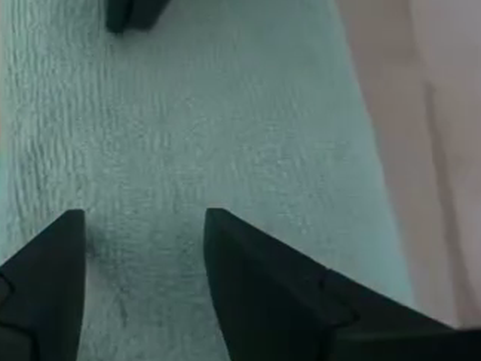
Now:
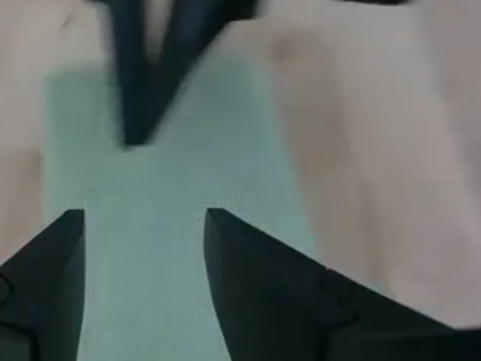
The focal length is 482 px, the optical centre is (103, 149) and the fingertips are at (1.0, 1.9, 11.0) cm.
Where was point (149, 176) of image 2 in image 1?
[150, 74]
